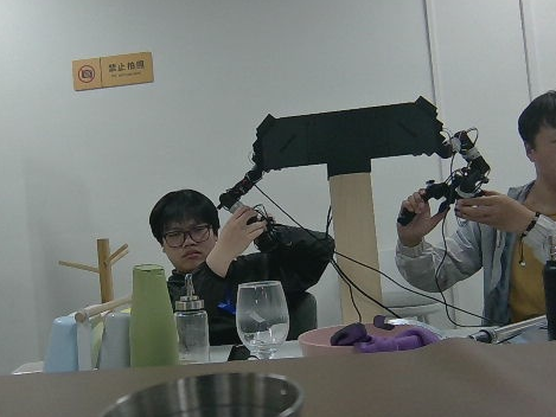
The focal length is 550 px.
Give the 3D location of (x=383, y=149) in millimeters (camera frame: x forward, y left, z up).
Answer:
(1303, -243, 135)

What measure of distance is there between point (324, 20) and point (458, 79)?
0.677 metres

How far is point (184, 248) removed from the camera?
1.605 m

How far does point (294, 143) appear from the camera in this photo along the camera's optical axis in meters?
1.320

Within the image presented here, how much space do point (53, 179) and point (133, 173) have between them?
39.6cm

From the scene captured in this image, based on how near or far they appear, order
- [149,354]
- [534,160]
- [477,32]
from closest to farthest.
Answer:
[149,354], [534,160], [477,32]

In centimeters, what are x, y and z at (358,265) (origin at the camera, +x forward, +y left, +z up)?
(128.5, -18.6, -13.3)

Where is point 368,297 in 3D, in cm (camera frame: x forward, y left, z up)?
(127.6, -20.7, -20.6)

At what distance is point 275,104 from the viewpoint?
264.1 cm

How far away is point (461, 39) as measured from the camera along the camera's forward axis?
2.623 meters

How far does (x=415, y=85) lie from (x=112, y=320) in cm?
214.8

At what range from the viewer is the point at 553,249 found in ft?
2.763

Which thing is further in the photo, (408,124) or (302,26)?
(302,26)

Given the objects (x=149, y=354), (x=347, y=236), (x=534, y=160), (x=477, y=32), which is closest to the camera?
(x=149, y=354)

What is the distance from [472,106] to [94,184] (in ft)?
5.925

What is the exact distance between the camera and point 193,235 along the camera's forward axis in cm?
160.2

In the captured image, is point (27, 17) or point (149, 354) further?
point (27, 17)

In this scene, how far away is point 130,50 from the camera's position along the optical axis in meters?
2.678

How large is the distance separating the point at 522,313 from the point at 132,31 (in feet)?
6.983

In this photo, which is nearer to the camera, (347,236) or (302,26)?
(347,236)

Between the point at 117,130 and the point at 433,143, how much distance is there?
177.8cm

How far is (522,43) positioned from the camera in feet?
8.560

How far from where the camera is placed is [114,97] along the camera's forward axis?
2.662 meters
